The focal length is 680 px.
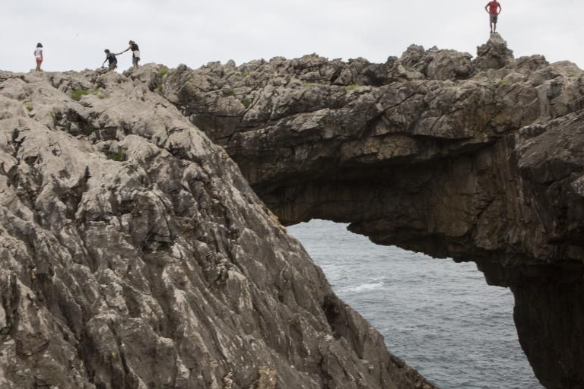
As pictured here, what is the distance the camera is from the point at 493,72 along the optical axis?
4339 centimetres

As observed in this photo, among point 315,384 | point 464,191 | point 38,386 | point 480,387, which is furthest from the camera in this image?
point 480,387

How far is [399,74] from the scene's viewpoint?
4479cm

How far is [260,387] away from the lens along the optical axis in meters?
25.5

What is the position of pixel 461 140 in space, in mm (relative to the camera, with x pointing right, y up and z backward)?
(10096, 3185, -40277)

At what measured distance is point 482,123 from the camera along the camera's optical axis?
39768mm

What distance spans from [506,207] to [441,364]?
22.8 metres

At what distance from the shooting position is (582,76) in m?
38.0

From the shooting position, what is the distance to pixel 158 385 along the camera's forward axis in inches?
929

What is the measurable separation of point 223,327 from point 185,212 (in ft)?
21.4

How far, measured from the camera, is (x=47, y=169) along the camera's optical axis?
94.4 feet

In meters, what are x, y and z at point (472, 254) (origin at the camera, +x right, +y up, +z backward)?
(11.75, -3.93, -44.21)

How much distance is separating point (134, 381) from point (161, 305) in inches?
142

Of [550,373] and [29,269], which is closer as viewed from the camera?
[29,269]

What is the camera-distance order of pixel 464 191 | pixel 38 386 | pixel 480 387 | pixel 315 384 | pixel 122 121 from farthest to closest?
pixel 480 387, pixel 464 191, pixel 122 121, pixel 315 384, pixel 38 386

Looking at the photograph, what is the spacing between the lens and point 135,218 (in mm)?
28447

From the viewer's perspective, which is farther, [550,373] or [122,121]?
[550,373]

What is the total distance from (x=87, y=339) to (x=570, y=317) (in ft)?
104

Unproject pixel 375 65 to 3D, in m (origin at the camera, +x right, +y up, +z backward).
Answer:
(5.59, 8.66, -45.56)

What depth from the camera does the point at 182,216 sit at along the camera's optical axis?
3055 centimetres

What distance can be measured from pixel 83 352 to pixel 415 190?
1063 inches

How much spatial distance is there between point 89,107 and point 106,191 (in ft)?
28.1

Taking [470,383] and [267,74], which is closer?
[267,74]
